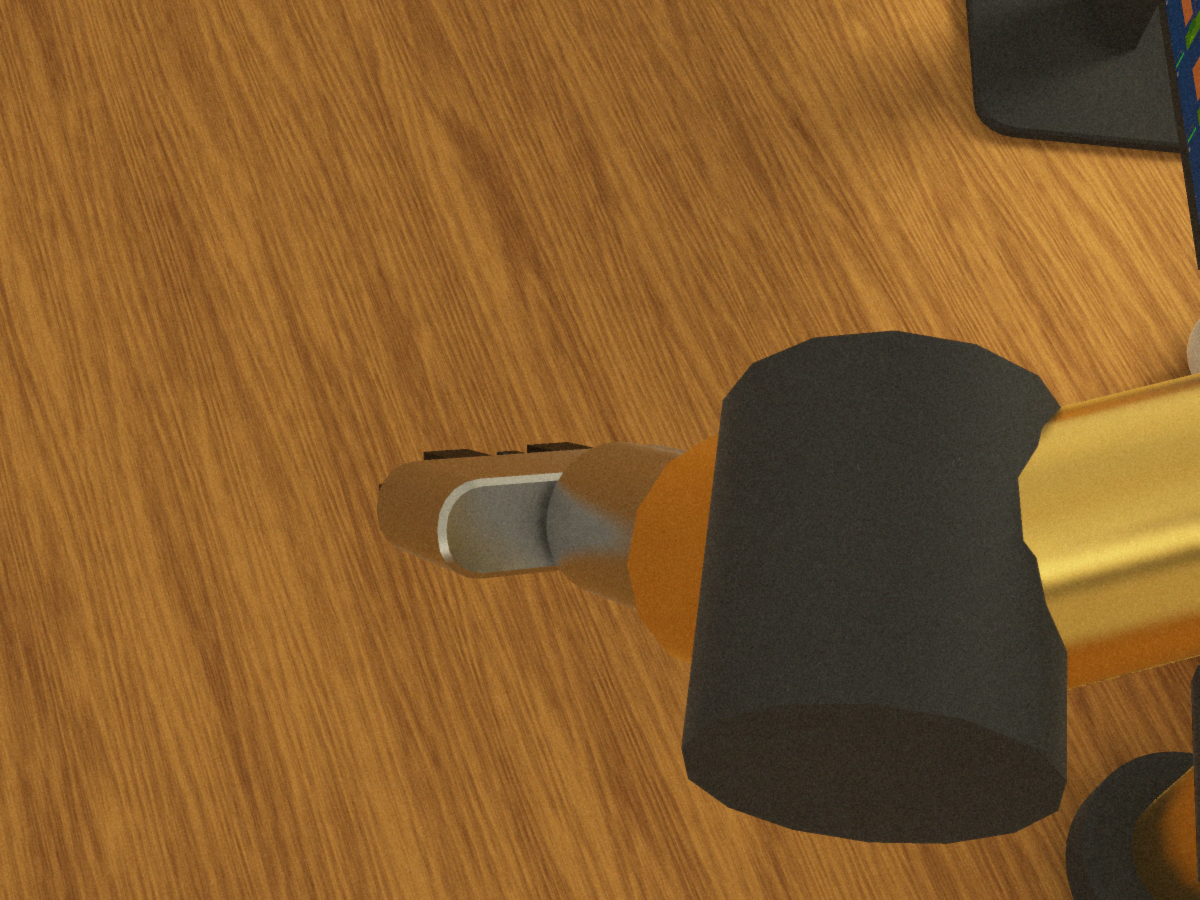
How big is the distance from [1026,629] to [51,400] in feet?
2.487

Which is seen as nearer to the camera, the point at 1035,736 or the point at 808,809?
the point at 1035,736

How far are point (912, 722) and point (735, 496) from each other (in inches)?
2.96

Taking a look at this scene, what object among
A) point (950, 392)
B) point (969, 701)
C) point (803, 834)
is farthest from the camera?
point (803, 834)

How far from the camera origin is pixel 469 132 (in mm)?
1156

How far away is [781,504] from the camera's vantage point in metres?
0.416

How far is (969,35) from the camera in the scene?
4.046 ft

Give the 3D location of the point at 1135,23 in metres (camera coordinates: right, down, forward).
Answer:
(0.367, -0.292, 1.210)

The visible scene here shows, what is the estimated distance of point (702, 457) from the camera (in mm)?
484

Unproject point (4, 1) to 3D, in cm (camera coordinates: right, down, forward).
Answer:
(-39.6, -29.8, 117.6)

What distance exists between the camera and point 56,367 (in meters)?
1.041

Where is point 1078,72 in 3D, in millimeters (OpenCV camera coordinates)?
(329, -260, 1217)

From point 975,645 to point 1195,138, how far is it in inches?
27.99

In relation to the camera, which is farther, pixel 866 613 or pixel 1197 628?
pixel 1197 628

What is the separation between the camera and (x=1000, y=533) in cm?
40.8

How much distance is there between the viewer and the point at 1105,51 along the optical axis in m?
1.229

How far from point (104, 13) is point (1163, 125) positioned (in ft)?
2.351

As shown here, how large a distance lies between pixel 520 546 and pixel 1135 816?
0.505 meters

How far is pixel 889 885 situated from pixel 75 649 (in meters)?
0.453

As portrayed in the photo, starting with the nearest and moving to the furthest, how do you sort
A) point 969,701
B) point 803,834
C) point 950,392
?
point 969,701 → point 950,392 → point 803,834

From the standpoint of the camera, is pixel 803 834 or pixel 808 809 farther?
pixel 803 834

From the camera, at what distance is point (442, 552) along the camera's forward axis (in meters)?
0.547

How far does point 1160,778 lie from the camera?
3.075ft
